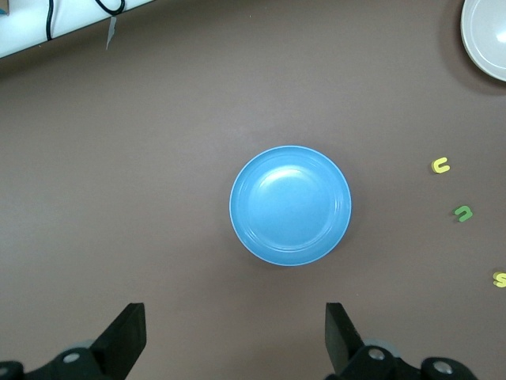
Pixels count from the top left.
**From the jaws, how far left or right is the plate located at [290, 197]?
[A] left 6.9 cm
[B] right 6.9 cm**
B

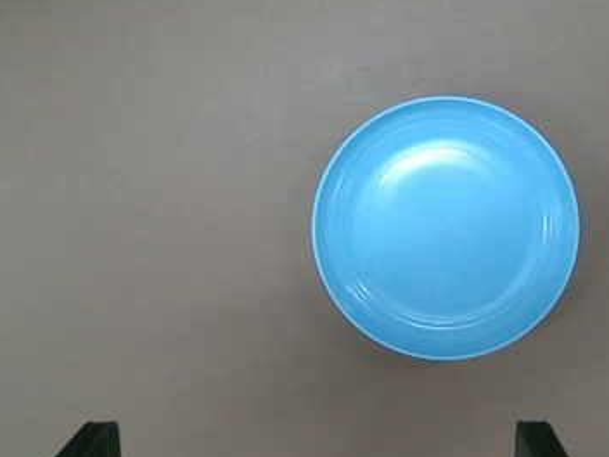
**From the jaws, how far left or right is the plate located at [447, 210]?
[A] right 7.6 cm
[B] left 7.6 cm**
A

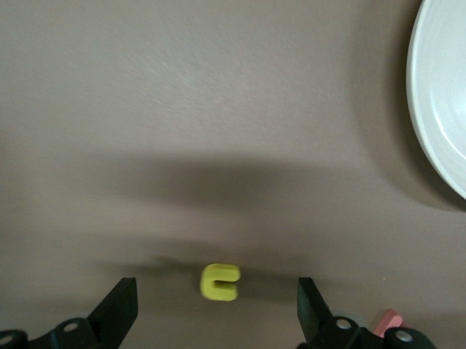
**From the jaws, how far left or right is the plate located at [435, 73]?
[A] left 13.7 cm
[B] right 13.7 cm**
B

